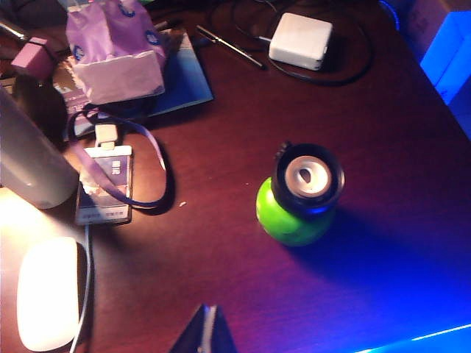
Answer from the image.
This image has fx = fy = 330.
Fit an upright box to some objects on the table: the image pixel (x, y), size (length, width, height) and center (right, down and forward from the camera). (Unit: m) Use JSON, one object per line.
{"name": "green bottle", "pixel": [295, 205], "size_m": [0.073, 0.072, 0.116], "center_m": [0.058, 0.031, 0.334]}

